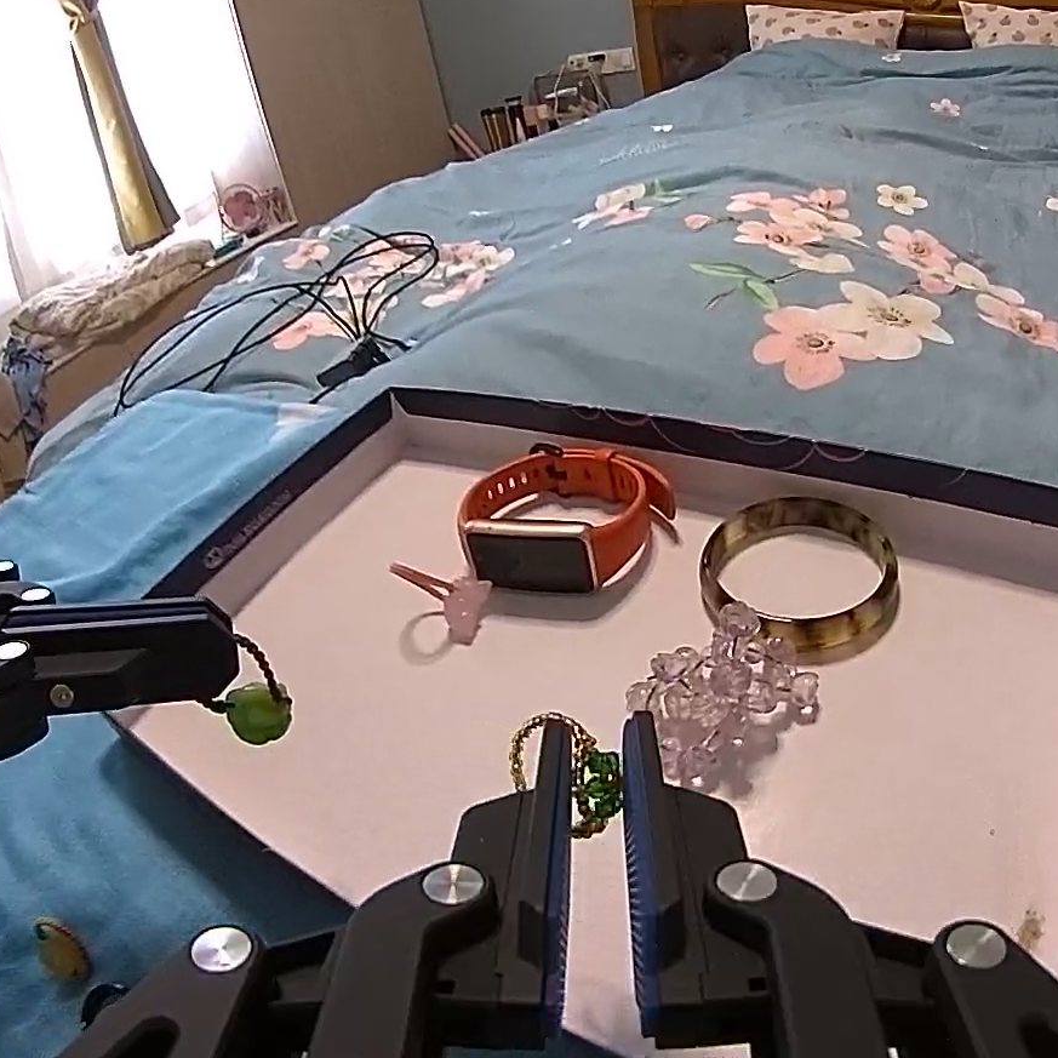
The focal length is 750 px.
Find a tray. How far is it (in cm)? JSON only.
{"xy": [973, 772], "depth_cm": 16.5}
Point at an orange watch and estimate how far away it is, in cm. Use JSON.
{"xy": [515, 554], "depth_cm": 23.4}
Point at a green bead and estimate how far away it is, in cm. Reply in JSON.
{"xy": [259, 718], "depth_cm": 15.2}
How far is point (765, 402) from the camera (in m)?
0.430
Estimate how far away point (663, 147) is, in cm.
94.8
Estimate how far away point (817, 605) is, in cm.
21.7
